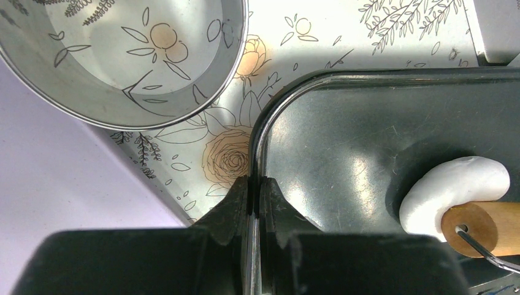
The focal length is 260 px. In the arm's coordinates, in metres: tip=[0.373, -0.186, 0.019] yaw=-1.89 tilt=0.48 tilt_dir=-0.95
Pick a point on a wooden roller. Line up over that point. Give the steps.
Wooden roller: pixel (490, 218)
Where the gripper would land: (253, 174)
Error right in the picture ~ 0.156 m
Error up in the picture ~ -0.039 m
Picture right, in the arm's axes = (cos(yaw), sin(yaw)) = (cos(-1.89), sin(-1.89)) = (-0.314, -0.949)
Picture up, in the arm's axes = (-sin(yaw), cos(yaw)) = (0.949, -0.314)
Move = error right * picture right + error up * picture up = 0.156 * (-0.314, -0.949) + (-0.039) * (0.949, -0.314) = (-0.086, -0.136) m
Target = tip + move = (0.373, -0.186) + (-0.086, -0.136) = (0.287, -0.322) m
Length of the move = sqrt((-0.086)**2 + (-0.136)**2) = 0.161 m
Lined up to begin with (within 0.02 m)? 0.161 >= 0.02, so no
